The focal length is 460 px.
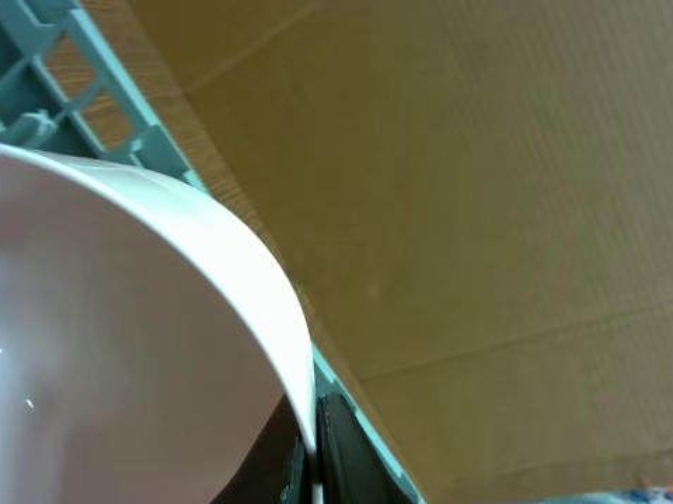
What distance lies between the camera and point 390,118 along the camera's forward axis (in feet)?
1.34

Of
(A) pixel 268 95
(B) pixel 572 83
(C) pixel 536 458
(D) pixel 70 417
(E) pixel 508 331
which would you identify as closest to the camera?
(D) pixel 70 417

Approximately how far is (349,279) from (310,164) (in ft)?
0.42

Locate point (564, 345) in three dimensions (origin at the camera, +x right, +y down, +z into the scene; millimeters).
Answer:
(221, 91, 455)

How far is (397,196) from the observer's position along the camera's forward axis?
43.6 cm

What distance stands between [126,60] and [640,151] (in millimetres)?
442

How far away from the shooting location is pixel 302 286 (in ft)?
1.65

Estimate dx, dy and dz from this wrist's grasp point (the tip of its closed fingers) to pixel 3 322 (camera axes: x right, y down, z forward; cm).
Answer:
(-9.1, -1.4, 3.1)

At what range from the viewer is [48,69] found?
0.759ft

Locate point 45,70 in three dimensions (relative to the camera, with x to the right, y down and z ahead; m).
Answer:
(-0.155, -0.096, 0.231)

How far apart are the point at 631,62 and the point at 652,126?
5.3 cm

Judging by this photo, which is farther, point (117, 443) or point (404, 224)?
point (404, 224)

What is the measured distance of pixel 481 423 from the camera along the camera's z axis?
1.684ft

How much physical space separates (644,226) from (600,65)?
0.461 ft

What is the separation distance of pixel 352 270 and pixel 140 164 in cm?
27.1

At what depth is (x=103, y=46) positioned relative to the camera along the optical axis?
0.23 meters

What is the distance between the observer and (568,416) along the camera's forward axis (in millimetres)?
484

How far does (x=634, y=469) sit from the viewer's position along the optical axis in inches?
19.25

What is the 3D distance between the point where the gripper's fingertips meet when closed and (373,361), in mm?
432

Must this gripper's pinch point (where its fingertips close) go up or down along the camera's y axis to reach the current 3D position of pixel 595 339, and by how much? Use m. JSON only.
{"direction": "down", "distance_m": 0.049}

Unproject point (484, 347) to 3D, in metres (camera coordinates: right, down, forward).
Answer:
(0.151, 0.099, 0.476)

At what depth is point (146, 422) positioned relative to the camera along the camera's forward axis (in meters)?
0.13

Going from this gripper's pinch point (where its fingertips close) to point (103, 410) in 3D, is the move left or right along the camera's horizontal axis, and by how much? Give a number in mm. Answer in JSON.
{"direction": "left", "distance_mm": 65}

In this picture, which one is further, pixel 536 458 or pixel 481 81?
pixel 536 458

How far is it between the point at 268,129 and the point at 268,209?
0.08m

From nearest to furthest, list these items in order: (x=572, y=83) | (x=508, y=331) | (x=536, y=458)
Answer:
(x=572, y=83)
(x=508, y=331)
(x=536, y=458)

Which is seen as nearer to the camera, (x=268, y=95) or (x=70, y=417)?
(x=70, y=417)
